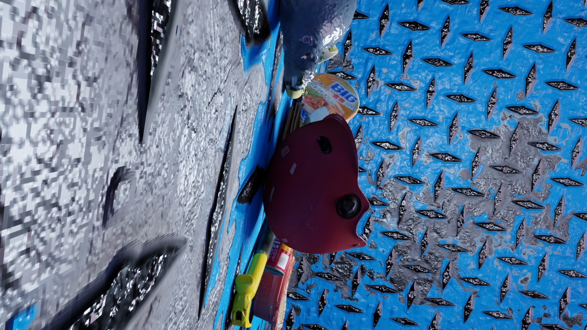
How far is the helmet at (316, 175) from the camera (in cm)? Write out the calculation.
Endpoints: (332, 113), (332, 252)
Real size ≈ 23.1 cm
Size in pixels = 252 - 113 = 139 px
Focal length ≈ 420 px
Distance = focal length * real size / size in pixels = 420 * 23.1 / 139 = 69.8 cm
